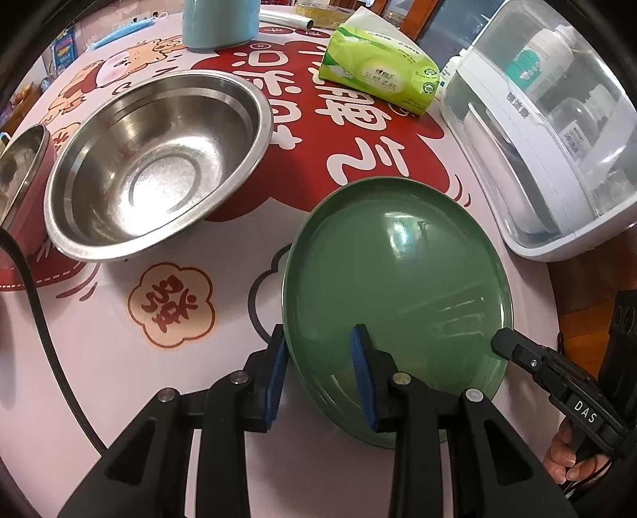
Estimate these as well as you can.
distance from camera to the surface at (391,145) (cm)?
20.1 cm

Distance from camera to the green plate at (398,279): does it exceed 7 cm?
yes

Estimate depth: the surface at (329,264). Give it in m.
0.137 m

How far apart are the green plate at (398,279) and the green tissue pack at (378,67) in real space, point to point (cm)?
21.7 cm

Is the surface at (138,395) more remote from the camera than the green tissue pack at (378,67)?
no

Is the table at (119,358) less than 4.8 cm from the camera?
no

